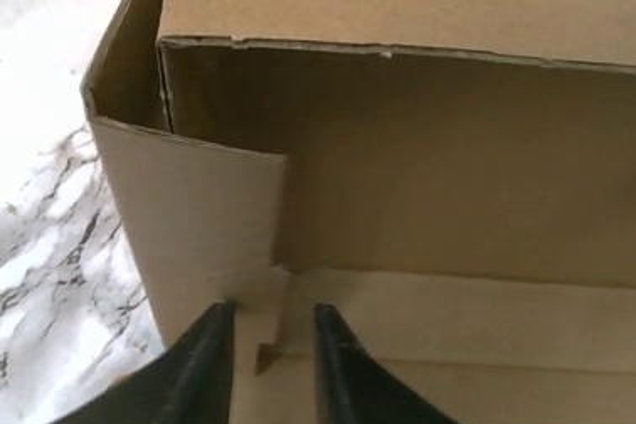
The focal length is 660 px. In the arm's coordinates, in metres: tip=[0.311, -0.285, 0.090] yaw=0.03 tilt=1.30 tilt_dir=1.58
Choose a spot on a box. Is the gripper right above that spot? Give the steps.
Box: pixel (482, 157)
Where the gripper would land: (264, 381)
Gap right in the picture ≈ 0.040 m
Gap up in the picture ≈ 0.023 m
Picture right, in the arm's axes = (cos(yaw), sin(yaw)) = (cos(0.03), sin(0.03)) = (1.000, 0.030)
Picture up, in the arm's axes = (-sin(yaw), cos(yaw)) = (-0.030, 1.000)
Move = gap right · picture right + gap up · picture up = 0.040 · (1.000, 0.030) + 0.023 · (-0.030, 1.000) = (0.039, 0.024) m
Target = tip + move = (0.311, -0.285) + (0.039, 0.024) = (0.350, -0.261) m
Length of the move = √(0.039² + 0.024²) = 0.046 m
Lined up (within 0.02 m)? 0.046 ≥ 0.02, so no
